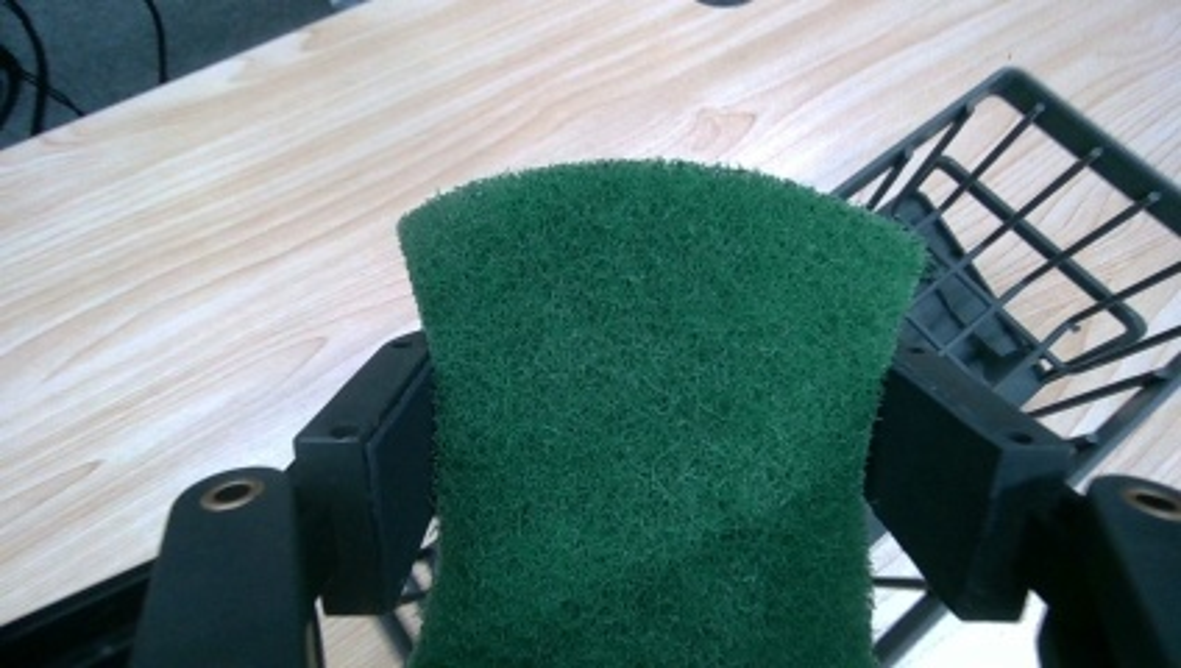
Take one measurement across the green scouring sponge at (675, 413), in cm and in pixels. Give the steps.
True span ≈ 5.9 cm
Edge pixels: (438, 413), (876, 413)
Apparent span = 876 - 438 = 438 px
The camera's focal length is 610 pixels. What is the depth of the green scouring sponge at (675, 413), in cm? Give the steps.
Depth = focal length × true span / apparent span = 610 × 5.9 / 438 = 8.2 cm
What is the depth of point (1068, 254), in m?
0.198
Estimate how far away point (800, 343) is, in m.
0.075
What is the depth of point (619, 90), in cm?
30.7
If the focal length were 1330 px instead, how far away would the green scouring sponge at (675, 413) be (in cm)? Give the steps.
Depth = focal length × true span / apparent span = 1330 × 5.9 / 438 = 17.9 cm
